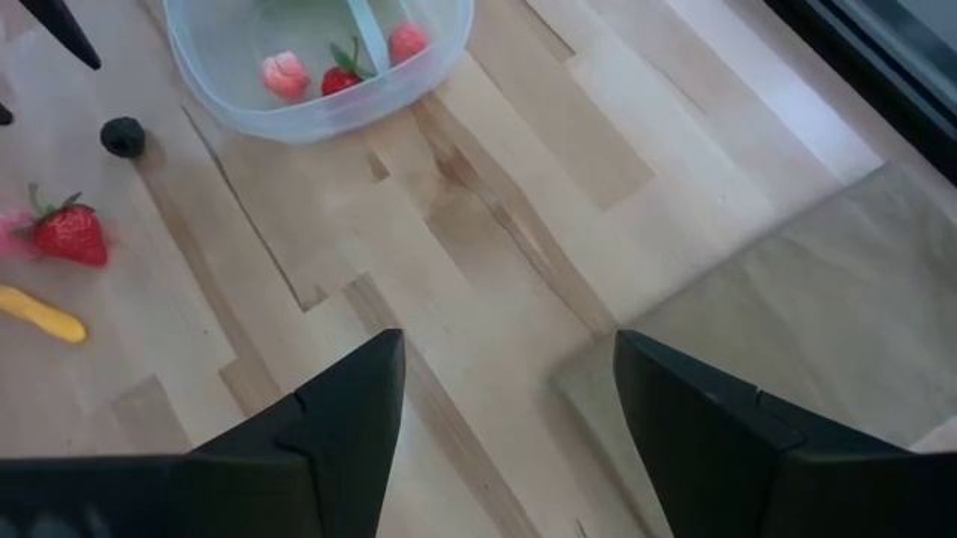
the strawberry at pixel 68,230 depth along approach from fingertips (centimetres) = 16.5
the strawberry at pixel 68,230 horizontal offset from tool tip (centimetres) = left by 24.1
